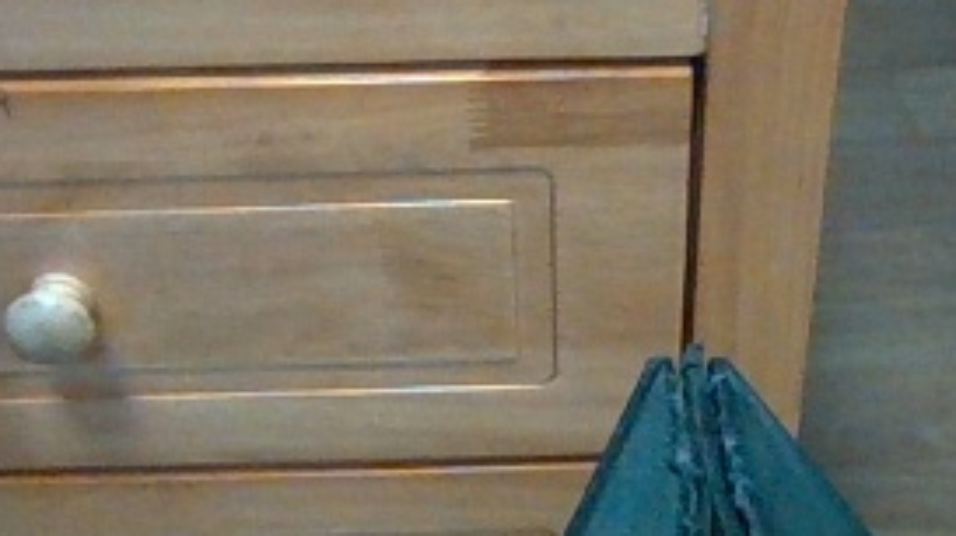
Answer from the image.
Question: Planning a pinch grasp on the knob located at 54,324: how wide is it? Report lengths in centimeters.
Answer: 2.5

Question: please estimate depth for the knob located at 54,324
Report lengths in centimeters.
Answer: 39.0

